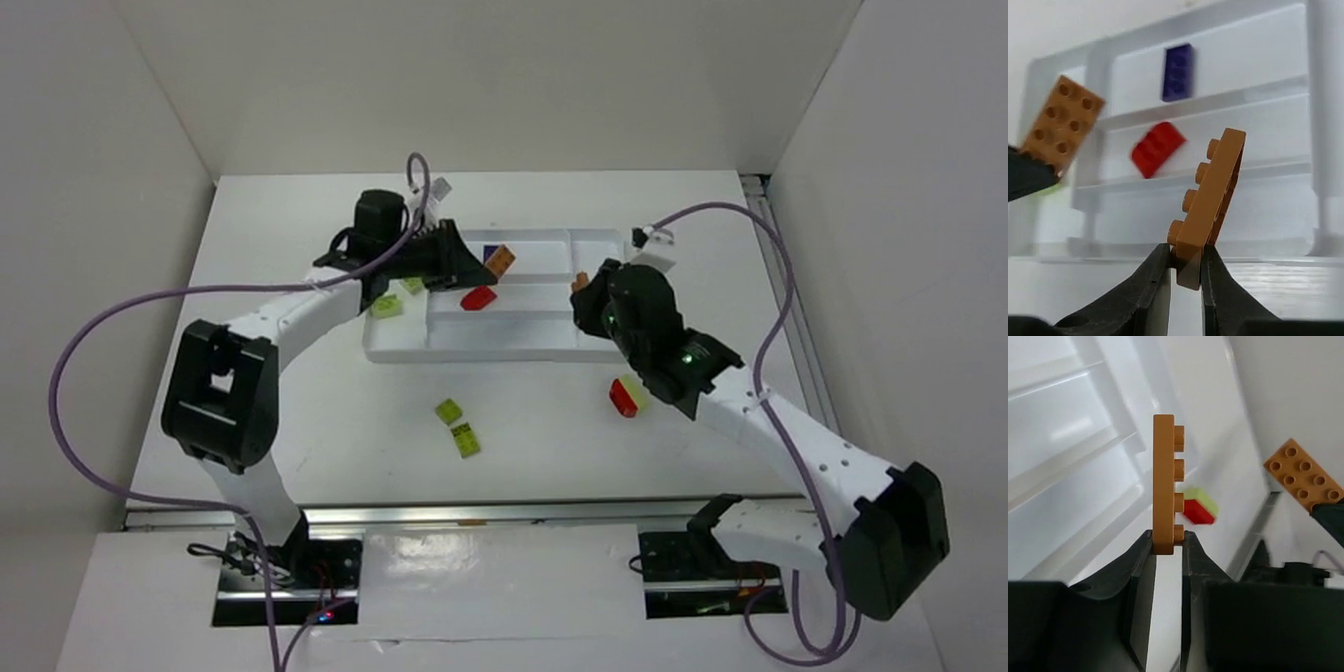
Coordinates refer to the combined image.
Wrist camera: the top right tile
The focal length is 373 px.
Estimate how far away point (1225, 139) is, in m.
0.156
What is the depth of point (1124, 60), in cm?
47.0
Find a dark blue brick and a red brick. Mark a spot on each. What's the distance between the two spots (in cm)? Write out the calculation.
Dark blue brick: pixel (1178, 72), depth ≈ 41.5 cm
Red brick: pixel (1158, 148), depth ≈ 40.3 cm
Offset in the image plane ≈ 8.9 cm
Depth offset = 41.5 - 40.3 = 1.2 cm
Total distance = sqrt(offset in the image plane^2 + depth offset^2) = sqrt(8.9^2 + 1.2^2) = 9.0 cm
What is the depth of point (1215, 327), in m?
0.071
